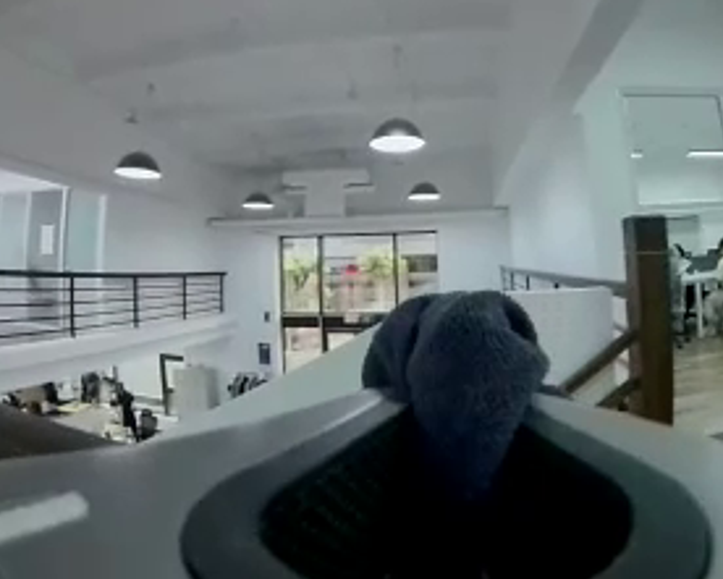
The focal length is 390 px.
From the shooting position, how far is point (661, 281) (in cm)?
126.4

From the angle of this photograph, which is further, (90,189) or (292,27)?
(90,189)

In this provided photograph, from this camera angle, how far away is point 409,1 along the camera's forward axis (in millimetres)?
3038

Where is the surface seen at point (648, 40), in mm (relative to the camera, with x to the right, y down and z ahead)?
(2072, -1797, 2041)

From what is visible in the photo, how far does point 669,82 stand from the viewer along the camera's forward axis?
2.023 m

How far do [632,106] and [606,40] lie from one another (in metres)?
1.286

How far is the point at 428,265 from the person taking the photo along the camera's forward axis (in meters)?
6.690

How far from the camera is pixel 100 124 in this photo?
4.837 meters

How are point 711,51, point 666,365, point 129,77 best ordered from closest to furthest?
point 666,365
point 711,51
point 129,77

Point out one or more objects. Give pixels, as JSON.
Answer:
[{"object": "cloth", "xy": [454, 370]}]

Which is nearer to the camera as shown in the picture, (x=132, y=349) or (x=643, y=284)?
(x=643, y=284)

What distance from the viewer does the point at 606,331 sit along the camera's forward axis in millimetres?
1447

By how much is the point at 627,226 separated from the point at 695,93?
187.2cm

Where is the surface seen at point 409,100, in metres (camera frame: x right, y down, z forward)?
(0.549, -2.373, 4.632)

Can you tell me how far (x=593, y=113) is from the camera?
7.226 feet

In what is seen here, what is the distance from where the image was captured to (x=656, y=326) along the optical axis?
128.4 centimetres

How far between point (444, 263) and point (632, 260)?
5.299m

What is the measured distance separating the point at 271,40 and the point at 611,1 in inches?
139.46
